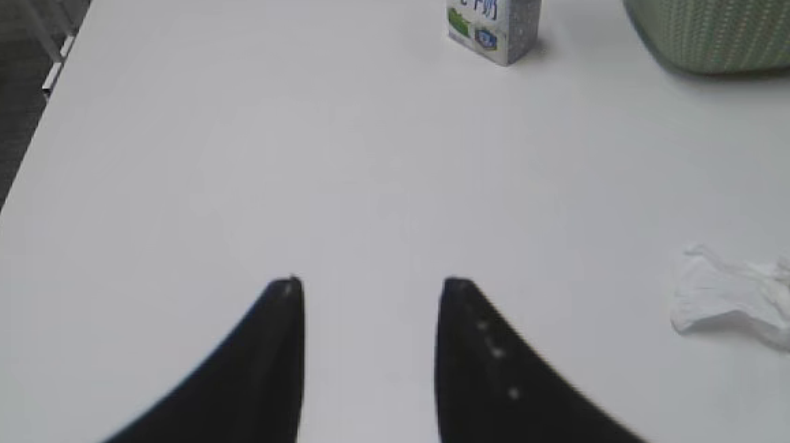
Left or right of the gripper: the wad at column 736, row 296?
right
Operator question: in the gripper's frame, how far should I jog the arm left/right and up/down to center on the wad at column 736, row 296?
right 0.200 metres, then down 0.130 metres
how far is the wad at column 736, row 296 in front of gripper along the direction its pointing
0.208 metres
